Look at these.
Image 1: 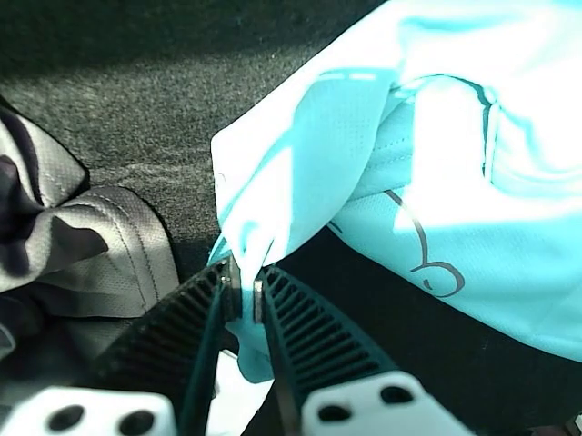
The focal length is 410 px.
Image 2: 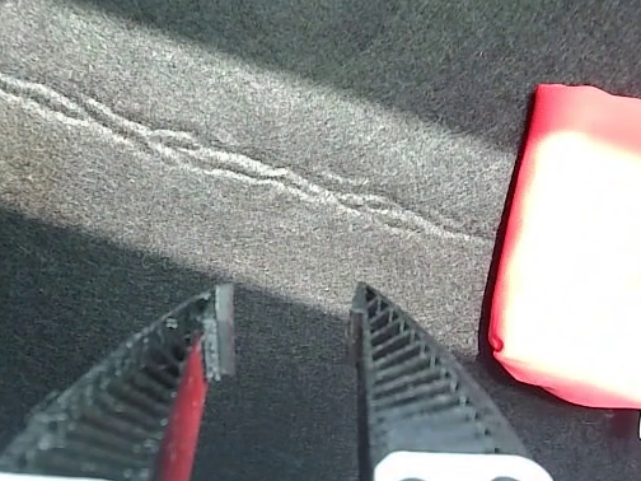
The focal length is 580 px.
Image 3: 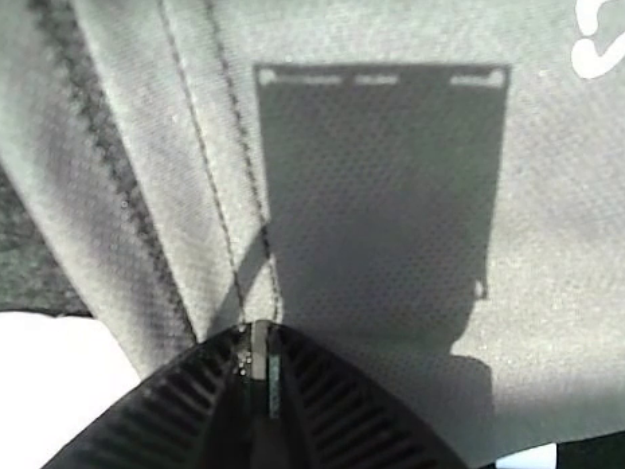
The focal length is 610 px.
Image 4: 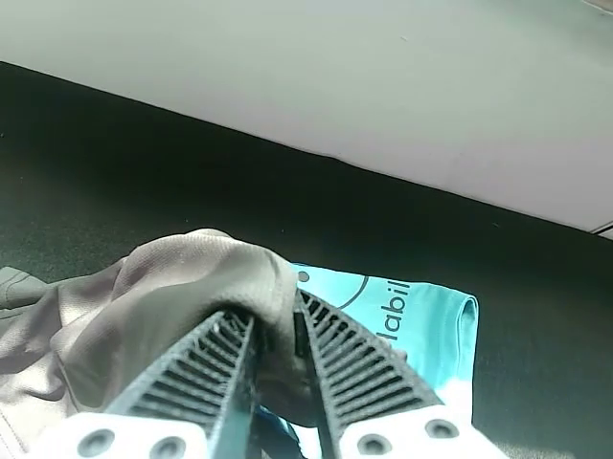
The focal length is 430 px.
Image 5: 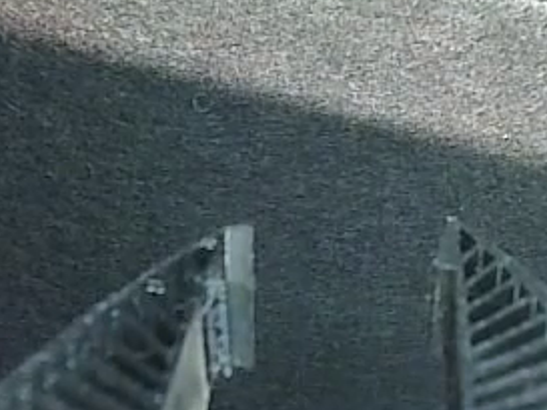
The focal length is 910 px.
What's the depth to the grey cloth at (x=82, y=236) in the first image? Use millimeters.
Approx. 168mm.
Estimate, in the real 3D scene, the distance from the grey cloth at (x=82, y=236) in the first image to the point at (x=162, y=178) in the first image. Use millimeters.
Approx. 42mm.
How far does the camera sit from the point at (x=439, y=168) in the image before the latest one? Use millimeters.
Approx. 490mm.
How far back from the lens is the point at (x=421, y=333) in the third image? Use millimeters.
Approx. 128mm.
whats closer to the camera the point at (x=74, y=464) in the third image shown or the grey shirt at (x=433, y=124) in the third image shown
The point at (x=74, y=464) in the third image shown.
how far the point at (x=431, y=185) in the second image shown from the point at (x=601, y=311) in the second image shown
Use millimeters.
Approx. 92mm.
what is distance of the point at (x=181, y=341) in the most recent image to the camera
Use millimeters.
Approx. 113mm.
